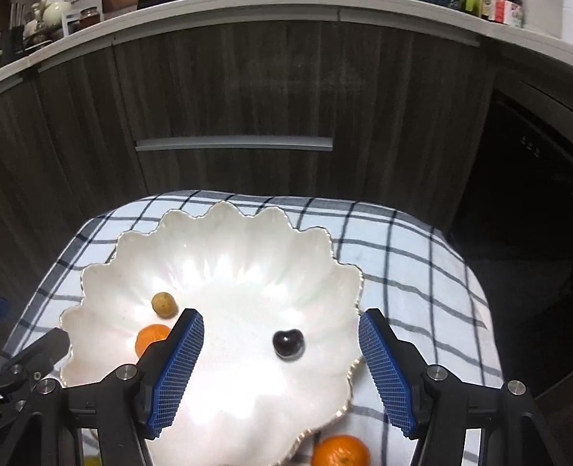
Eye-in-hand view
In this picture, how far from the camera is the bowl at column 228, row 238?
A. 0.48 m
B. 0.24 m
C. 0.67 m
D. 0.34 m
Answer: D.
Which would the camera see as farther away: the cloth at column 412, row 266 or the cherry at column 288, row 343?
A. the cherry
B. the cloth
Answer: B.
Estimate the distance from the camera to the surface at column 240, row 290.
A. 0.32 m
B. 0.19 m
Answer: A.
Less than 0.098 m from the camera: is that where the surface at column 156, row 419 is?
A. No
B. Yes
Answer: B.
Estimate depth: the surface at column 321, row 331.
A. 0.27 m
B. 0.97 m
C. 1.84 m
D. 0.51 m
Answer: A.
